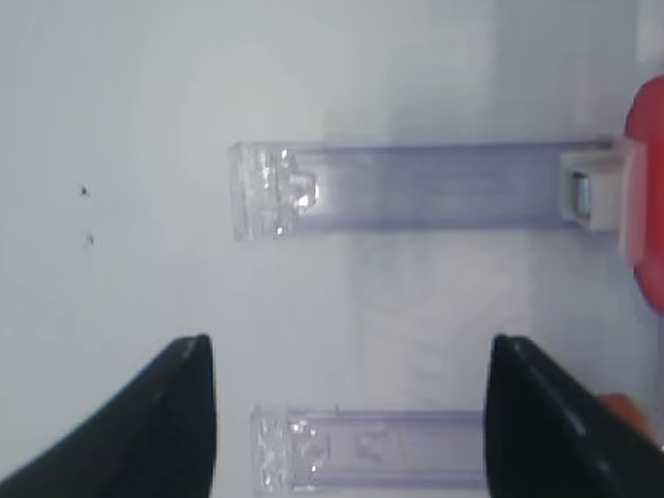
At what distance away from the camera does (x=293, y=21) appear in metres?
0.280

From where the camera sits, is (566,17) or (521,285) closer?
(566,17)

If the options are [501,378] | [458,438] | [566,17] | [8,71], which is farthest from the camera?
[458,438]

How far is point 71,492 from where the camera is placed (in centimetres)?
7.6

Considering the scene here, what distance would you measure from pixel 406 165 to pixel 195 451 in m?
0.198

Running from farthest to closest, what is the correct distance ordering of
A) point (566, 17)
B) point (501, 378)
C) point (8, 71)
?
point (8, 71), point (566, 17), point (501, 378)

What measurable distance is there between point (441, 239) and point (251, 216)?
0.255ft

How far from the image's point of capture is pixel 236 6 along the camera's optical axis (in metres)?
0.280

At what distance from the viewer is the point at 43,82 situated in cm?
29.4

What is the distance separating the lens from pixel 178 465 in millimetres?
101

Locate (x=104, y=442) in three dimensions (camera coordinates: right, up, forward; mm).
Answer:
(-25, -22, 86)

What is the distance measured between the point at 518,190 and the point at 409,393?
96 mm

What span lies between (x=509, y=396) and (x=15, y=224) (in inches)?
10.19

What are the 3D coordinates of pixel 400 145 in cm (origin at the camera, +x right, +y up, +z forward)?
(2.7, 4.1, 28.8)

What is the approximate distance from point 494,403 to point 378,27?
0.642ft

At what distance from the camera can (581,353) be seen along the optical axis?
0.999 ft

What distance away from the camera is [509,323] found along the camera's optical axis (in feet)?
0.996

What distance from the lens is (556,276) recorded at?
0.296 meters

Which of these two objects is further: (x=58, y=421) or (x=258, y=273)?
(x=58, y=421)

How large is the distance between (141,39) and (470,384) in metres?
0.192

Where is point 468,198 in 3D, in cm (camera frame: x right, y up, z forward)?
(5.4, 2.0, 29.1)

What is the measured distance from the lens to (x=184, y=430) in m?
0.102

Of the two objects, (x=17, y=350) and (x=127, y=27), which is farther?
(x=17, y=350)
